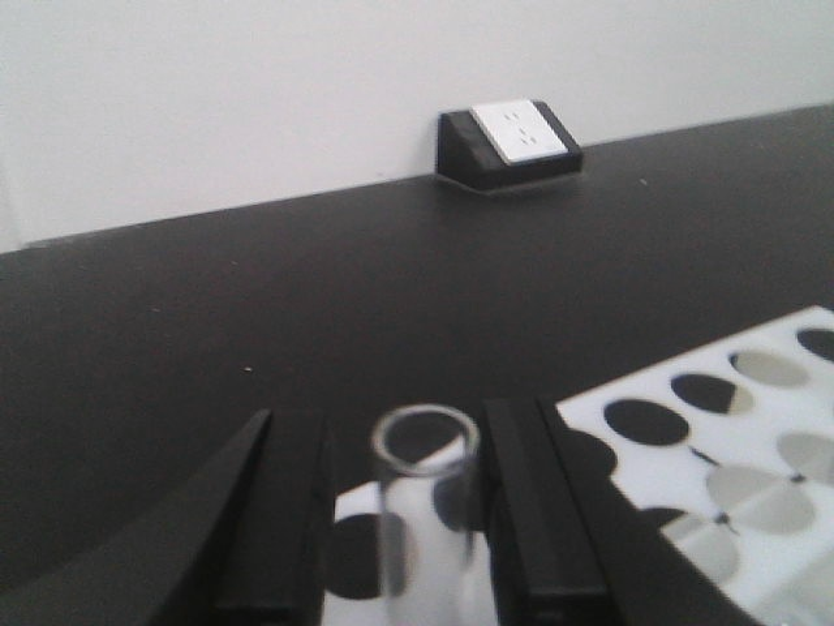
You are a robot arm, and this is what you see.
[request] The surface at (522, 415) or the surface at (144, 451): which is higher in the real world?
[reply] The surface at (522, 415).
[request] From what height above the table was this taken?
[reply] Roughly 0.212 m.
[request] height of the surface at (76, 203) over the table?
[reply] Roughly 0.026 m.
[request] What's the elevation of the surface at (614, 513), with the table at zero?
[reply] Roughly 0.150 m.
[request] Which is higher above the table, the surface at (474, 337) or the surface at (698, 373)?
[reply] The surface at (698, 373).
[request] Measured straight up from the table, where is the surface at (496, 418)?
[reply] Roughly 0.145 m.
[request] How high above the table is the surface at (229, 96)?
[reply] Roughly 0.103 m.
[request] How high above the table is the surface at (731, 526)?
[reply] Roughly 0.096 m.
